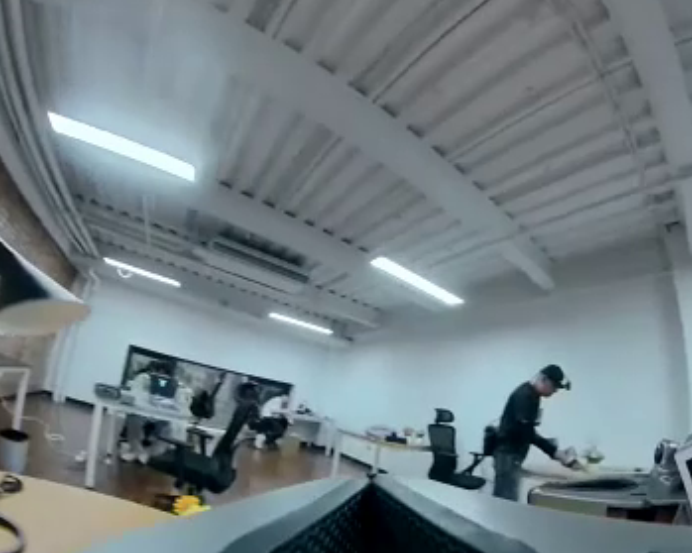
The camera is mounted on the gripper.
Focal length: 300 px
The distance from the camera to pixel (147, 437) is 2.8 metres.
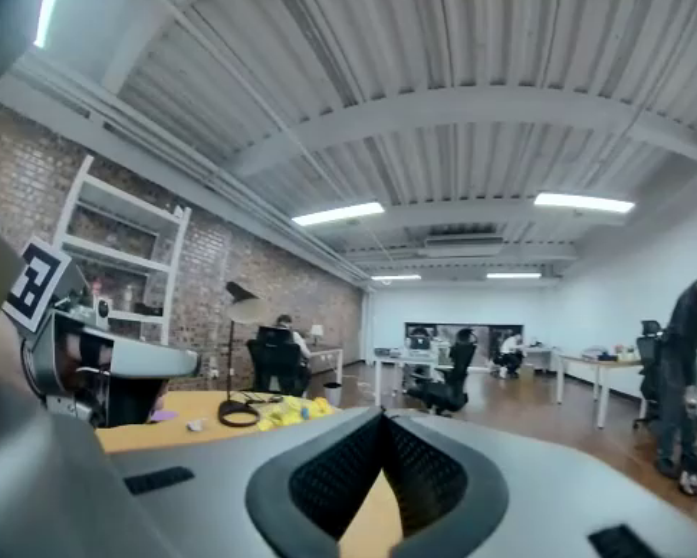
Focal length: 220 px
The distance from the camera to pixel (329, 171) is 2.7 metres.
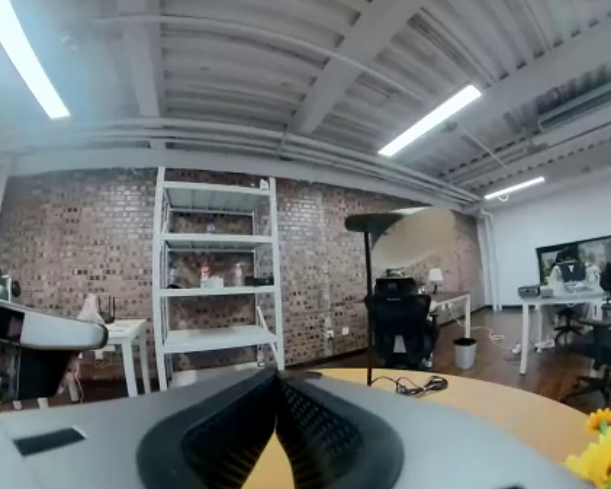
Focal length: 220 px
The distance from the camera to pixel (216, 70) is 1.7 metres.
